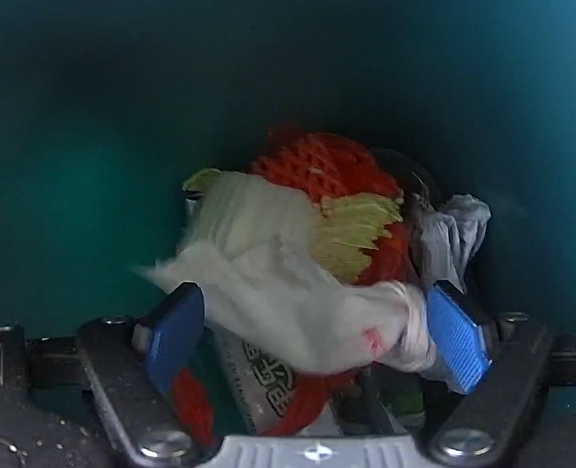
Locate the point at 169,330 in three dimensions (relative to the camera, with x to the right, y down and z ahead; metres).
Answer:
(-0.028, 0.023, 0.118)

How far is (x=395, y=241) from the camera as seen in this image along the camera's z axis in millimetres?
286

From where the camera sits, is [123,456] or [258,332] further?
[258,332]

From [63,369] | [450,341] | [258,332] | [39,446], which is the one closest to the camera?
[39,446]

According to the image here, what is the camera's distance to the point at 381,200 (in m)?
0.282

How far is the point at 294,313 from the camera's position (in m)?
0.243

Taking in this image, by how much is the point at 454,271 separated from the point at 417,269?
0.025 metres

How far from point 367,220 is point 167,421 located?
220mm

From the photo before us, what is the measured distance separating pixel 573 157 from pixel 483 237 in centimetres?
12.9

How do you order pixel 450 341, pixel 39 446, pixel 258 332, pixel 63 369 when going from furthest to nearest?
pixel 258 332, pixel 450 341, pixel 63 369, pixel 39 446

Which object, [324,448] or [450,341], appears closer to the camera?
[324,448]

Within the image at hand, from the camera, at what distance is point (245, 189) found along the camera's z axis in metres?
0.284

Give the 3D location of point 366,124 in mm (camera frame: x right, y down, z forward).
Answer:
(46, -64, 296)

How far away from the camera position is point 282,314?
0.243 metres

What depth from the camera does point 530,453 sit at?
0.059m

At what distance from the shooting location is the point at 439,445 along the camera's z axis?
0.210ft

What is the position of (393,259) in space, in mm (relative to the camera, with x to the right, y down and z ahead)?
(59, 15, 286)

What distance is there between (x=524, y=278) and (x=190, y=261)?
0.181 m

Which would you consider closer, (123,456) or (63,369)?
(123,456)

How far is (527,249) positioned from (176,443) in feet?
0.771

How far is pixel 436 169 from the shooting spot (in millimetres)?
316

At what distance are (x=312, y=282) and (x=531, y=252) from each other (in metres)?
0.117

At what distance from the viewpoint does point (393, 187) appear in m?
0.300
